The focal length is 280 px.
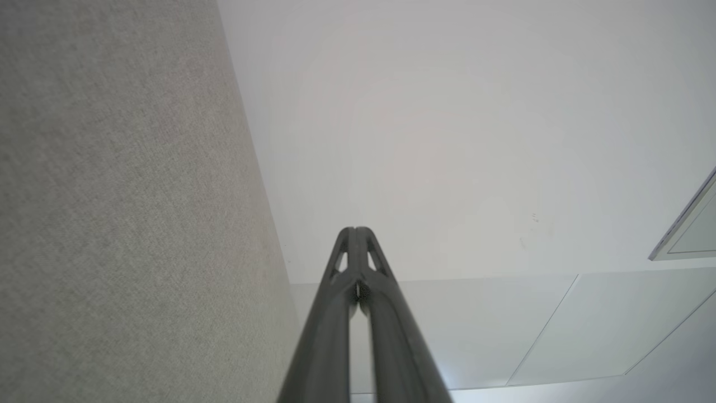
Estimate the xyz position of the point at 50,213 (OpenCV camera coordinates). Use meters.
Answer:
(-0.148, 0.010, 0.127)

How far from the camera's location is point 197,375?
239 mm

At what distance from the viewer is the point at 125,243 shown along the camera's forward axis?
171mm

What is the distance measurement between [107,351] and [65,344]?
0.03m

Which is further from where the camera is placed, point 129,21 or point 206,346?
point 206,346

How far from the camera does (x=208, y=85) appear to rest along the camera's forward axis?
0.882 feet

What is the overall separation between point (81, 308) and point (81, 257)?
27 millimetres

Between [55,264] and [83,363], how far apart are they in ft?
0.19

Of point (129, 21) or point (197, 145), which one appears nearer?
point (129, 21)

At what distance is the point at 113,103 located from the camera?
164 mm

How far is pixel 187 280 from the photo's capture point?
230 mm

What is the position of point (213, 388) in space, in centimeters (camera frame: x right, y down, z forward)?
(-13.7, 19.3, 26.2)

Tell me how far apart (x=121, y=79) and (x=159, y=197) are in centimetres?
8.3

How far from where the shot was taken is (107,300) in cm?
15.7

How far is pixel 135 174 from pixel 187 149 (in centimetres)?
6.0

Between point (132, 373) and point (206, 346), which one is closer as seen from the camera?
point (132, 373)

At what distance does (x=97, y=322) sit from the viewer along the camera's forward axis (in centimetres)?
14.9

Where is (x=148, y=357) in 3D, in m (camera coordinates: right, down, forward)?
(-0.143, 0.115, 0.185)

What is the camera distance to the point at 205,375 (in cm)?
24.8

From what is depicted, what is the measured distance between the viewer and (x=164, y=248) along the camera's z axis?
20.5cm

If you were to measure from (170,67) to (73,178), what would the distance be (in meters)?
0.12
